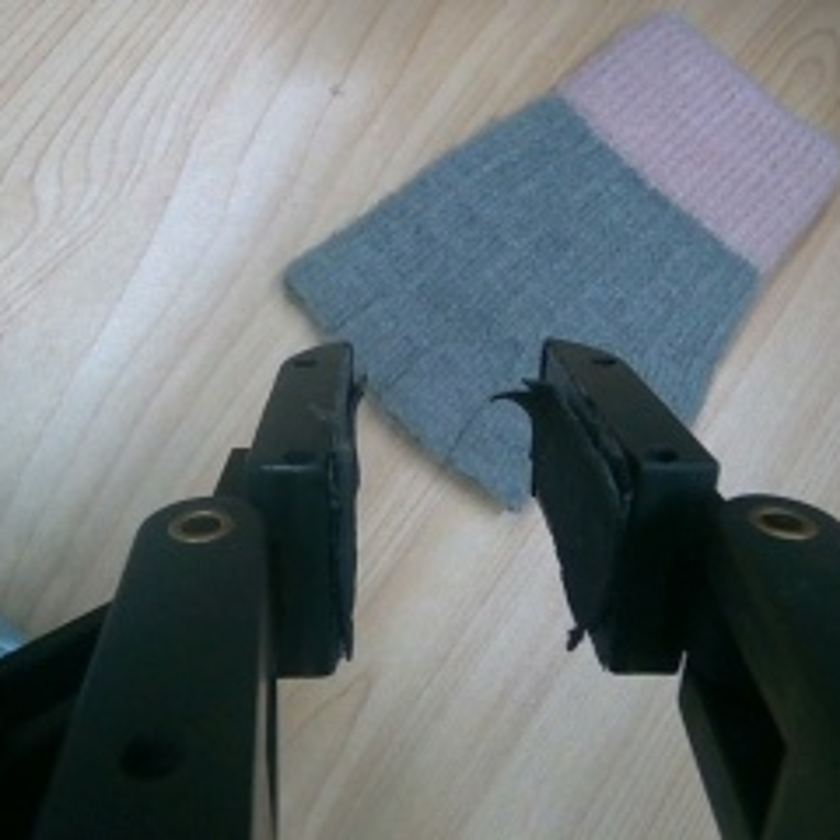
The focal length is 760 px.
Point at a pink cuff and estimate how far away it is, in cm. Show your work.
Location: (743, 166)
Endpoints: (603, 51), (812, 220)
Size in the image = √((812 - 603)² + (220 - 51)²) = 269 px
Real size ≈ 8.7 cm
Distance from the camera = focal length · real size / size in the image = 760 · 8.7 / 269 = 24.6 cm
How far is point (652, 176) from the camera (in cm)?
23.9
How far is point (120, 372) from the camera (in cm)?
20.8
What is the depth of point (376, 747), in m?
0.196
